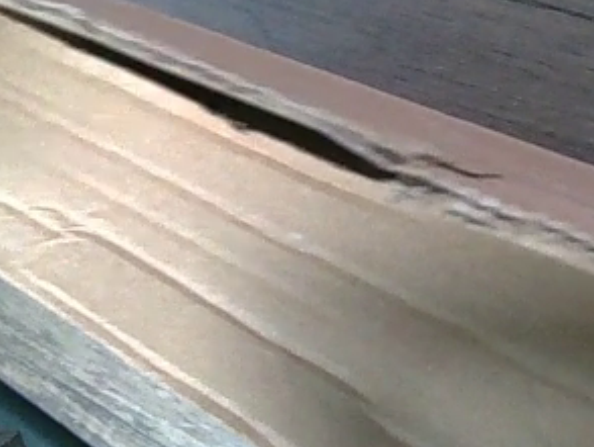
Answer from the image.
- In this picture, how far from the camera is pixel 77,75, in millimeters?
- about 159 mm
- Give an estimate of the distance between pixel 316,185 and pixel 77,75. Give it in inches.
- about 2.4 in
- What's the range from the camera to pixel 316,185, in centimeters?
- about 12.6 cm
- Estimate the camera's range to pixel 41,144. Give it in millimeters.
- about 162 mm
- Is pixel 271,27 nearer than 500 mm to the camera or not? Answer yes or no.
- yes
